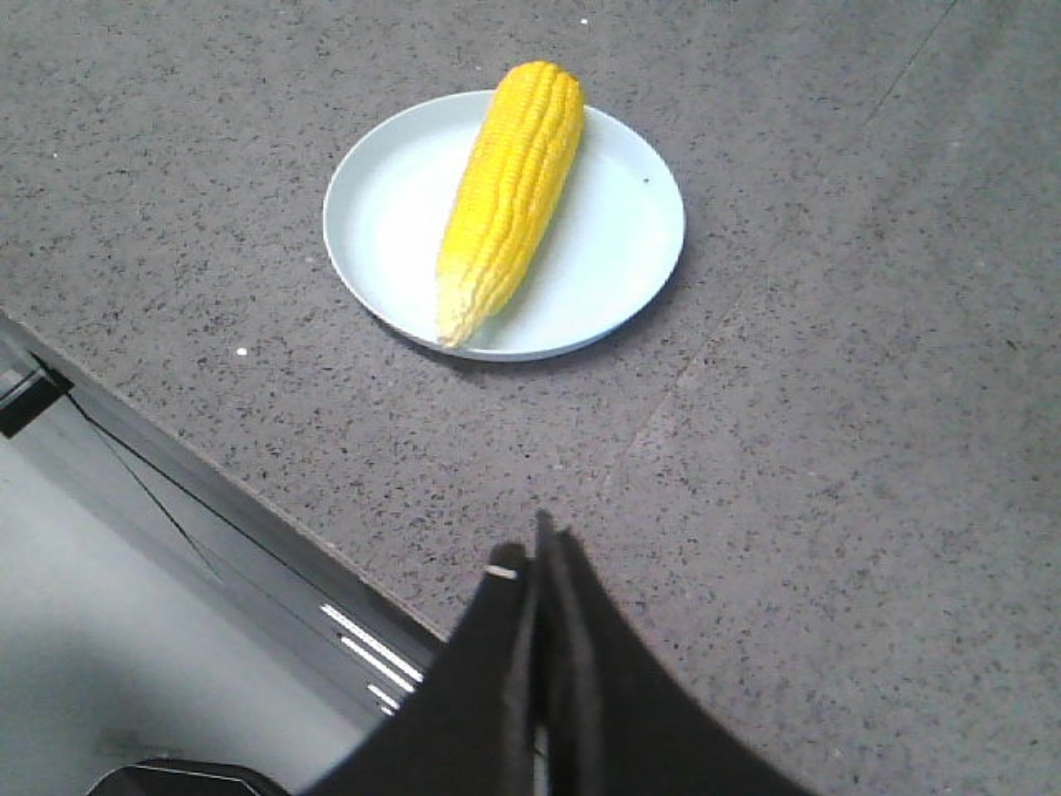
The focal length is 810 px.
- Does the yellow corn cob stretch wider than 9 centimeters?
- No
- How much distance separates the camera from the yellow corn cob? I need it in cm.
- 40.0 centimeters
